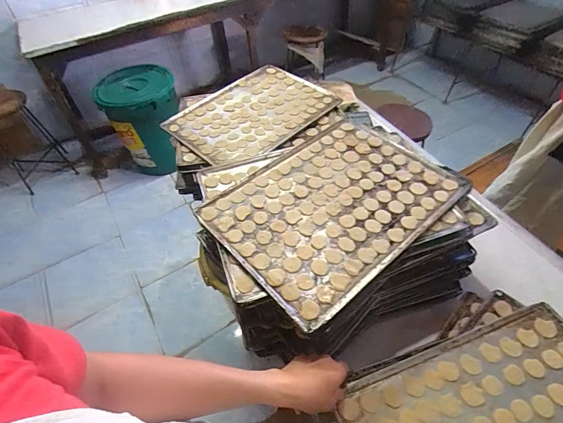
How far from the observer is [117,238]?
1.989 metres

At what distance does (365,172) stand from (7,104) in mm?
2550

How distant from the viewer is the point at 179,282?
1700 mm

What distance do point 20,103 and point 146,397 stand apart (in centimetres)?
264.4

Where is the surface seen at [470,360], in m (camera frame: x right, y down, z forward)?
(0.325, 0.257, 0.598)

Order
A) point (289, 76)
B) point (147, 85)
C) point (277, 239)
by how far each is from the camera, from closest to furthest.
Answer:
1. point (277, 239)
2. point (289, 76)
3. point (147, 85)

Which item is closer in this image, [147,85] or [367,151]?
[367,151]

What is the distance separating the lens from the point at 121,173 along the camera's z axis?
2.382 meters

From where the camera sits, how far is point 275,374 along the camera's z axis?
48.3 cm

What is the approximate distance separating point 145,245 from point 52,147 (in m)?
1.172

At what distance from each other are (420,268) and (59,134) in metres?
2.572

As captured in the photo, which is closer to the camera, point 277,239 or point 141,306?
point 277,239

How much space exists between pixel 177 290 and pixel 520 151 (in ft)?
5.027

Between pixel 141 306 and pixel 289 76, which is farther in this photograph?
pixel 141 306

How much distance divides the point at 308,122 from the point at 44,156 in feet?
7.429

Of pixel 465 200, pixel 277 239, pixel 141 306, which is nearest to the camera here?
pixel 277 239

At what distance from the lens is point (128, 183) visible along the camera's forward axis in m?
2.300

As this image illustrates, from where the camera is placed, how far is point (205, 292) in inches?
65.32

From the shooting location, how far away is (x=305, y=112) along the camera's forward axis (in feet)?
3.373

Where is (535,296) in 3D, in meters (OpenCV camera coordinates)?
(0.553, 0.184, 0.754)

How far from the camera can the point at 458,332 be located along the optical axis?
2.082ft

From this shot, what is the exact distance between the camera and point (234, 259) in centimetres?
59.7

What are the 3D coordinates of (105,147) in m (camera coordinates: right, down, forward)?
(-1.177, -0.427, 2.323)
